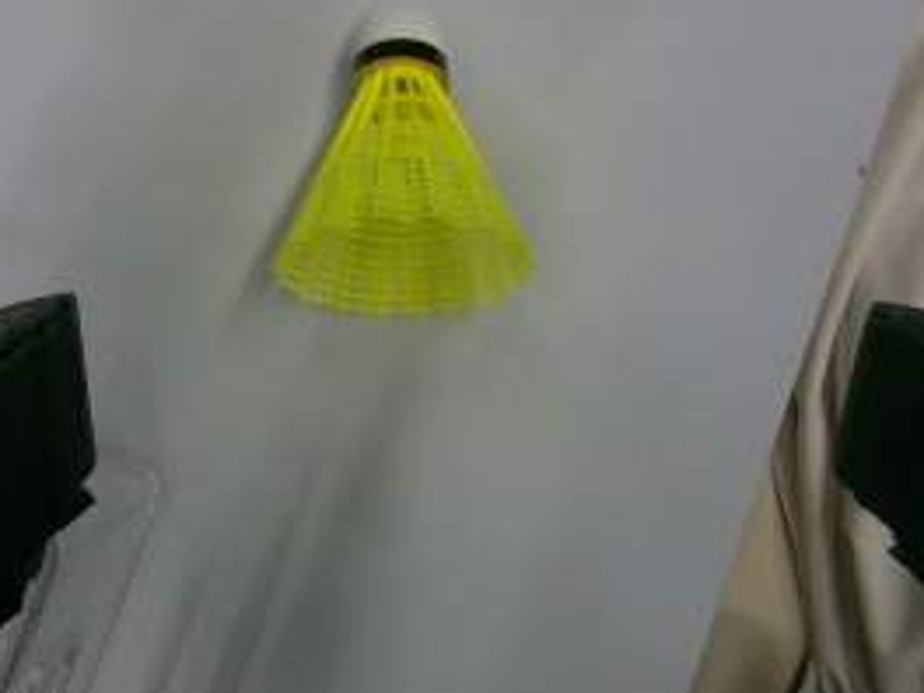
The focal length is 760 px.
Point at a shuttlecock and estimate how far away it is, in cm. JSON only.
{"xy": [404, 194], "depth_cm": 18.0}
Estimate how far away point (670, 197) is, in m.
0.222
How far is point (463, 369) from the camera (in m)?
0.218
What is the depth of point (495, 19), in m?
0.224
